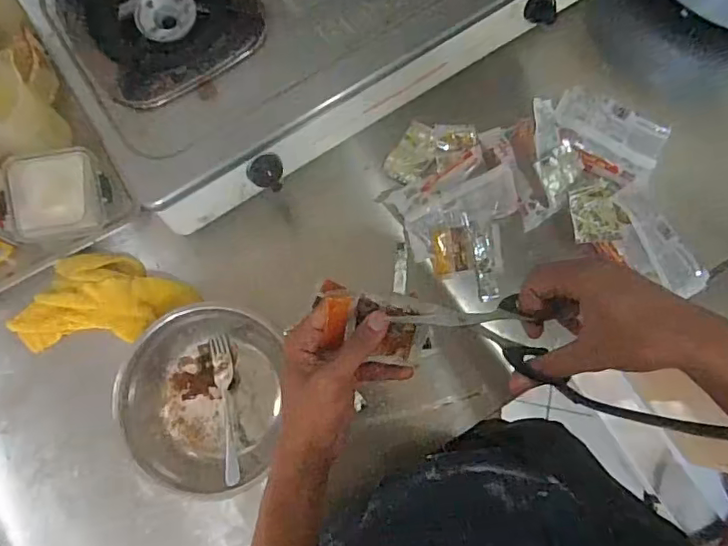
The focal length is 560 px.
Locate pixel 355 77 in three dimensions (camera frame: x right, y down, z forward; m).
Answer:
(-0.010, -0.240, 0.685)

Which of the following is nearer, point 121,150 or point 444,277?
point 121,150

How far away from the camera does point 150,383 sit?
2.228ft

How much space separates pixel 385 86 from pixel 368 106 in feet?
0.11

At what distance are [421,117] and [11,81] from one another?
50.3cm

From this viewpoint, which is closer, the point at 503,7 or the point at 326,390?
the point at 326,390

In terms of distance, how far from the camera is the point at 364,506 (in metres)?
0.52

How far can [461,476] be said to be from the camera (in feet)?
1.73

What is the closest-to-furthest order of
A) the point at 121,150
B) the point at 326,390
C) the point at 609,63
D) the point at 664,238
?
the point at 326,390 → the point at 121,150 → the point at 664,238 → the point at 609,63

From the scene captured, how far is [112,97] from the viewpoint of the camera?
64.0 cm

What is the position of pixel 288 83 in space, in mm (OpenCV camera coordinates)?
(-91, -229, 676)

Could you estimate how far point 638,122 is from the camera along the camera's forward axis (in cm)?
74.0

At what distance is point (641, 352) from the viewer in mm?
389

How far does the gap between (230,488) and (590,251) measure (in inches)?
20.53

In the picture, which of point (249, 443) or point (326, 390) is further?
point (249, 443)

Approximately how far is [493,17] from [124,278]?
58.0 cm

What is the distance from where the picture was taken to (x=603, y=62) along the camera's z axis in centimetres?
98.0

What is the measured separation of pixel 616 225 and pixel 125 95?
0.61 metres

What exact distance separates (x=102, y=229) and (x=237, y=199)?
0.18 m

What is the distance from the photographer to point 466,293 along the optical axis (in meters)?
0.73

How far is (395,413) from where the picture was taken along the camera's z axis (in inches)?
27.43

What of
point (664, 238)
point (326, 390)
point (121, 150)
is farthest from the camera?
point (664, 238)

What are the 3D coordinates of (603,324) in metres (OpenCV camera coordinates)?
(0.172, 0.037, 0.401)
